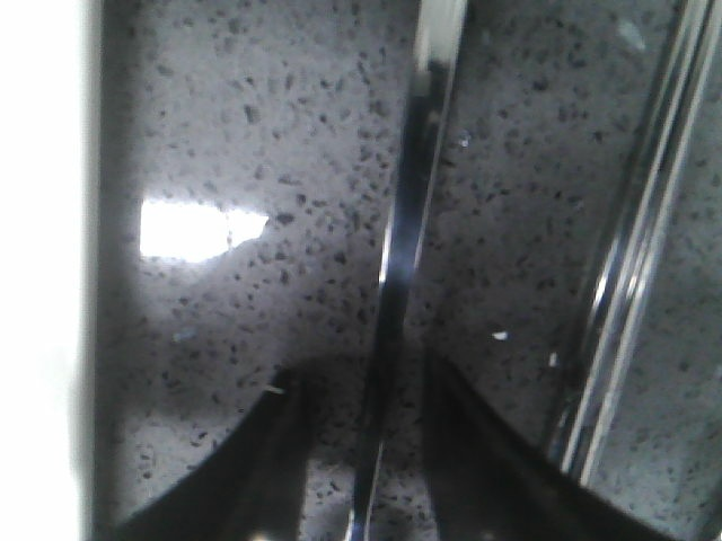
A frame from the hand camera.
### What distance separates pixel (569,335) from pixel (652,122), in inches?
1.9in

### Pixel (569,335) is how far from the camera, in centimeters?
12.3cm

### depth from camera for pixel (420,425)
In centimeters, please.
12.7cm

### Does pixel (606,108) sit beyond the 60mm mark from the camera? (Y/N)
Y

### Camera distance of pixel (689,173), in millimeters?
115mm

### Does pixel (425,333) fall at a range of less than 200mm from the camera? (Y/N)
Y

